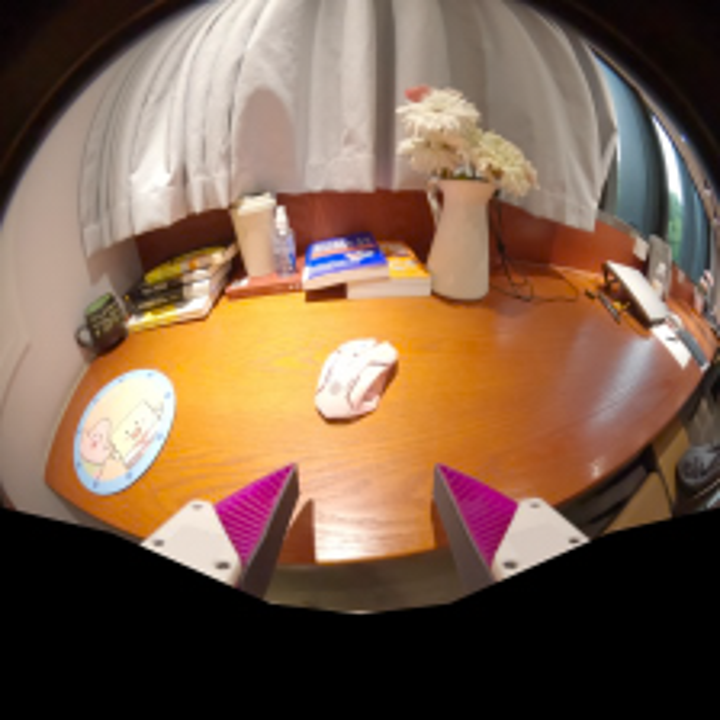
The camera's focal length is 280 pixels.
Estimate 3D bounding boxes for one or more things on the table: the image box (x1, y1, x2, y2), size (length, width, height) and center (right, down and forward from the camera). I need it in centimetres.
white computer mouse: [315, 338, 399, 418], [9.9, 6.1, 3.9], [-0.5, 2.3, 30.1] cm

